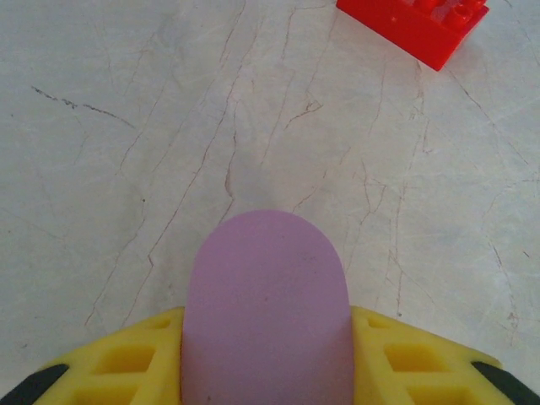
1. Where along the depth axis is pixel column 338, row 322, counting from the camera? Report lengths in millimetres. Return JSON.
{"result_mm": 78}
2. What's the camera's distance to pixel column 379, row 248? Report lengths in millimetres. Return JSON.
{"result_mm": 116}
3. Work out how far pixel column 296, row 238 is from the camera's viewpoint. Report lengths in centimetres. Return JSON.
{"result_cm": 8.6}
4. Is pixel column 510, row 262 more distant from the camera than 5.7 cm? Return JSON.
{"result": true}
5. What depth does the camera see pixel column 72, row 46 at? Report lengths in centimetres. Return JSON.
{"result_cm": 14.0}
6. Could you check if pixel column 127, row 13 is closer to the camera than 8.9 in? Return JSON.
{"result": true}
